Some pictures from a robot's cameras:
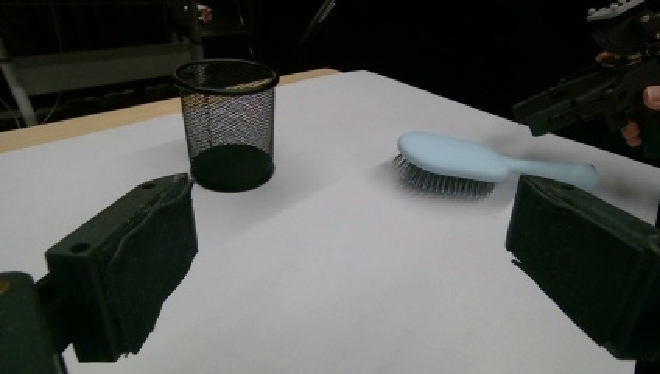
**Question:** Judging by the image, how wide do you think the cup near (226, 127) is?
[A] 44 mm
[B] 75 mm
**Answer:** [B]

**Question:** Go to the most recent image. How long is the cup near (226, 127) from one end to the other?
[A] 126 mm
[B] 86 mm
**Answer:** [A]

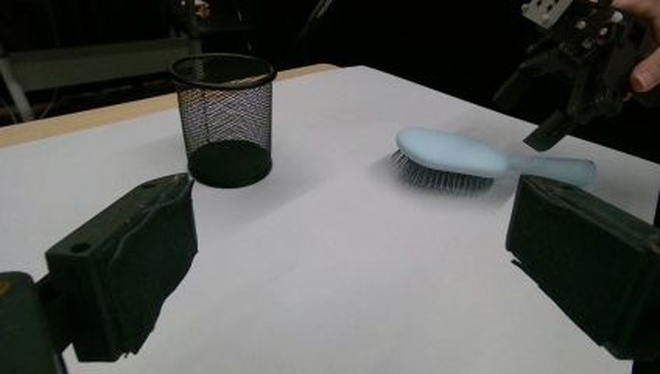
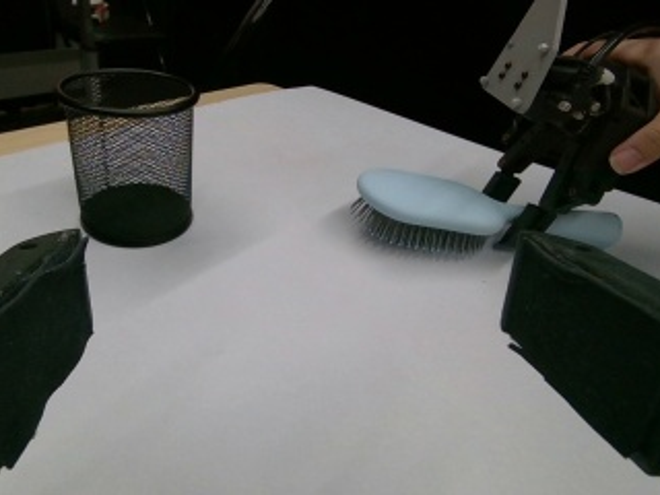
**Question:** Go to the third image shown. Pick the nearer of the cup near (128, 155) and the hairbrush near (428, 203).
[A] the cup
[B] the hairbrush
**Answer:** [A]

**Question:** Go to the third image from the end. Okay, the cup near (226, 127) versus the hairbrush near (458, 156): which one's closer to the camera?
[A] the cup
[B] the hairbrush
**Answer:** [A]

